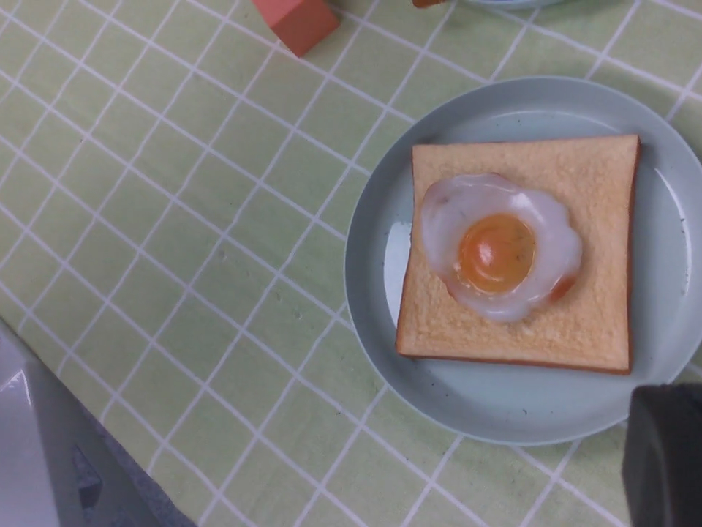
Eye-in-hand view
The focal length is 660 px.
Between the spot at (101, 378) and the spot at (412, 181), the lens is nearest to the spot at (412, 181).
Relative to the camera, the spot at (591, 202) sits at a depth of 31.4 centimeters.
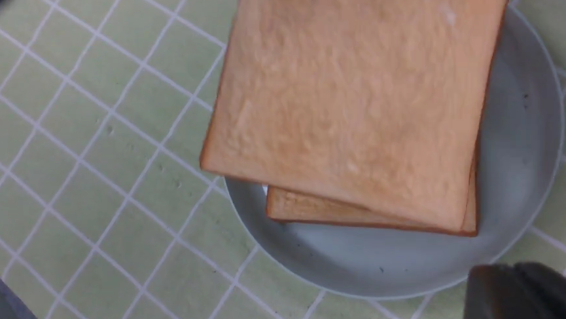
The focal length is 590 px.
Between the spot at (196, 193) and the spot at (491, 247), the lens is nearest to the spot at (491, 247).
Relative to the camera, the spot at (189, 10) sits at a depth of 40.7 centimeters.
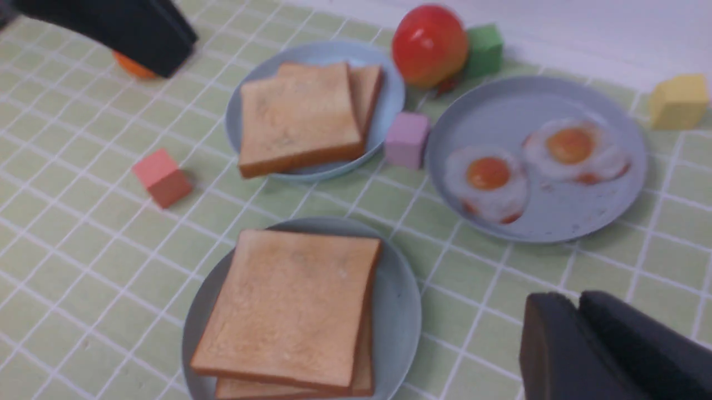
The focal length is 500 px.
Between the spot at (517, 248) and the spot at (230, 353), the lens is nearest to the spot at (230, 353).
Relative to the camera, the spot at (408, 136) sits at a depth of 45.8 centimeters.
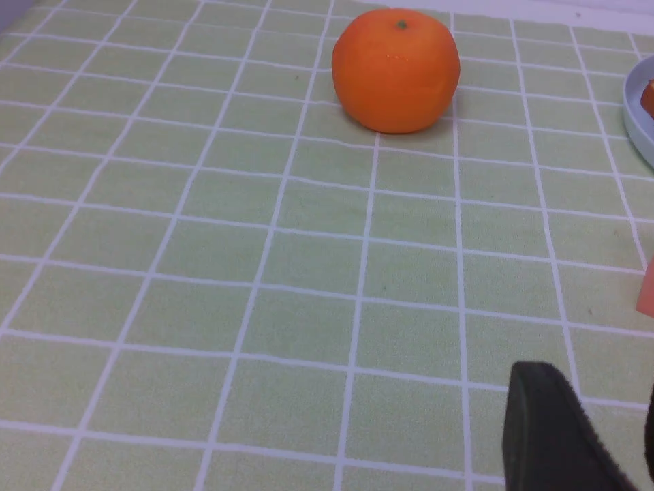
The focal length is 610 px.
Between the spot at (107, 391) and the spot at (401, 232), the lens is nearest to the spot at (107, 391).
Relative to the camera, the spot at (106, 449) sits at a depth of 23.1 centimeters.
